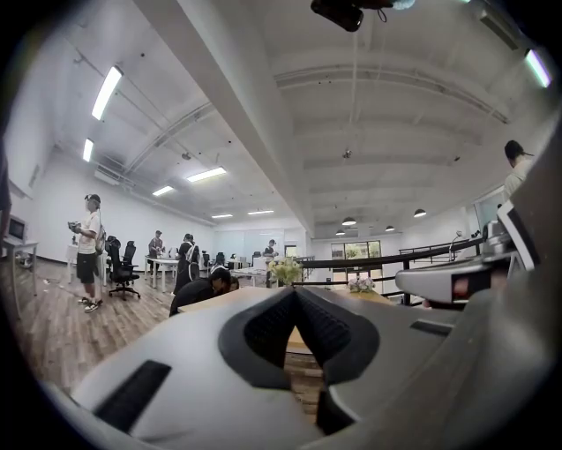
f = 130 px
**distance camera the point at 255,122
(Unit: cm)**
About 94.8 centimeters from the camera.

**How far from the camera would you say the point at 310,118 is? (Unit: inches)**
It's 78.9 inches away.

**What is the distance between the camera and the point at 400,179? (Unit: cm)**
Estimated at 345.1 centimeters.

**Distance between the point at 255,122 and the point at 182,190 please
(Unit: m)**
~5.233 meters

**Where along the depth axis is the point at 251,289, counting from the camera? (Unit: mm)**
Depth: 1117 millimeters.

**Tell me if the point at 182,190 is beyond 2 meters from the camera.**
yes

